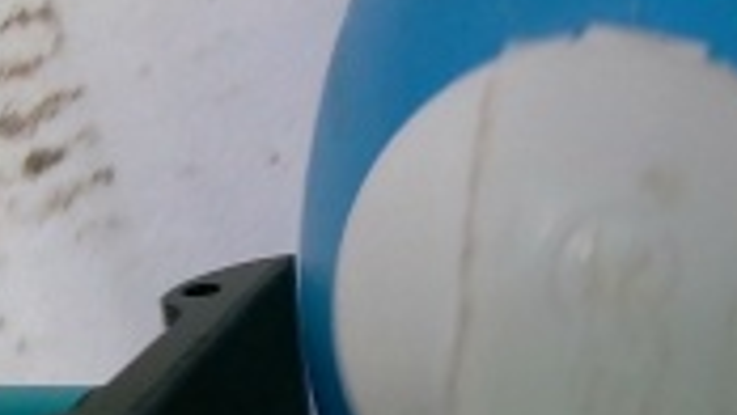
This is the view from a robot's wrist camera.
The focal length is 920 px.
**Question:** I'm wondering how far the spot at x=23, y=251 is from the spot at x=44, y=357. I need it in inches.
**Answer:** 1.1 in

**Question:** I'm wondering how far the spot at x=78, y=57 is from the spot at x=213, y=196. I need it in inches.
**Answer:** 1.9 in

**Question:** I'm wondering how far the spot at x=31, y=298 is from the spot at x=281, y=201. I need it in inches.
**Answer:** 2.8 in

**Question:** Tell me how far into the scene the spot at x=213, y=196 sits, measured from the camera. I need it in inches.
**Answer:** 10.0 in

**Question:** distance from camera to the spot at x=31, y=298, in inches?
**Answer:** 10.4 in

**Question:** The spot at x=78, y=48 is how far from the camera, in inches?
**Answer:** 10.2 in

